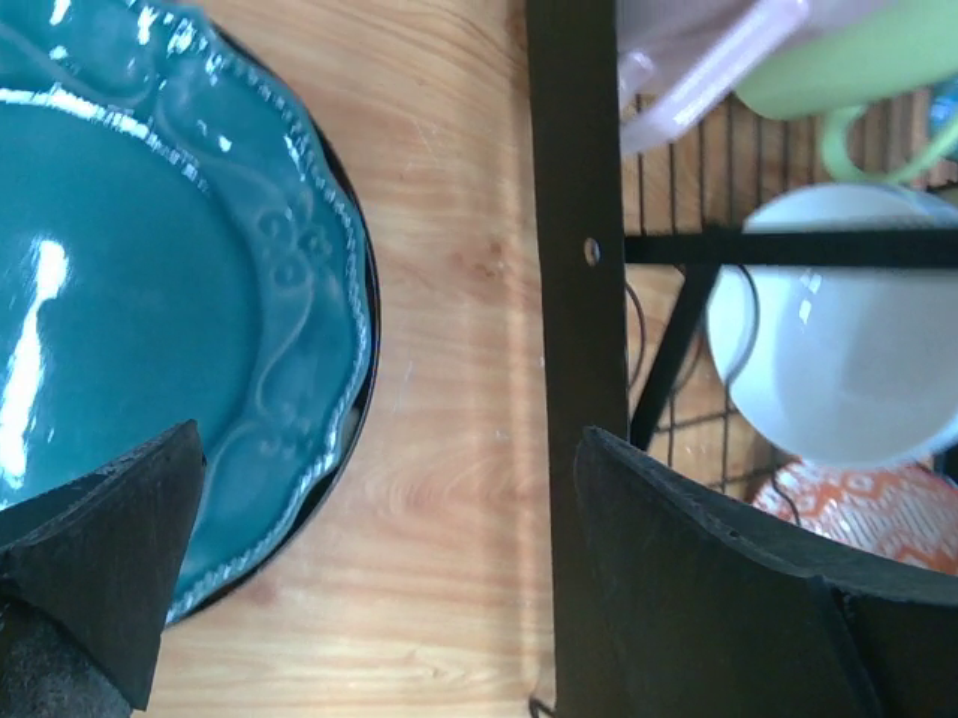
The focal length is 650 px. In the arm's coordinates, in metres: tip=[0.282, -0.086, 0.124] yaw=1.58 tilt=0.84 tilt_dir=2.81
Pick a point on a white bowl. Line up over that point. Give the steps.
White bowl: at (865, 355)
Spot straight below the gripper: (310, 391)
Error right in the image ≈ 0.238 m
Error up in the image ≈ 0.010 m
Image right, in the arm's axes = (cos(yaw), sin(yaw)) = (cos(1.58), sin(1.58)) = (-0.009, 1.000)
Image up, in the arm's axes = (-sin(yaw), cos(yaw)) = (-1.000, -0.009)
Move = error right · image right + error up · image up = 0.238 · (-0.009, 1.000) + 0.010 · (-1.000, -0.009) = (-0.012, 0.238) m
Goal = tip + move = (0.282, -0.086) + (-0.012, 0.238) = (0.270, 0.152) m
Length of the move = √((-0.012)² + 0.238²) = 0.238 m
Lined up before moving (within 0.02 m)? 0.238 ≥ 0.02, so no
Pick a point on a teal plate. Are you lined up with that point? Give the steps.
Teal plate: at (59, 231)
Spot straight below the gripper: (310, 391)
Error right in the image ≈ -0.077 m
Error up in the image ≈ 0.051 m
Image right, in the arm's axes = (cos(yaw), sin(yaw)) = (cos(1.58), sin(1.58)) = (-0.009, 1.000)
Image up, in the arm's axes = (-sin(yaw), cos(yaw)) = (-1.000, -0.009)
Move = error right · image right + error up · image up = -0.077 · (-0.009, 1.000) + 0.051 · (-1.000, -0.009) = (-0.050, -0.077) m
Goal = tip + move = (0.282, -0.086) + (-0.050, -0.077) = (0.232, -0.163) m
Length of the move = √((-0.050)² + (-0.077)²) = 0.092 m
Lined up (within 0.02 m)? 0.092 ≥ 0.02, so no
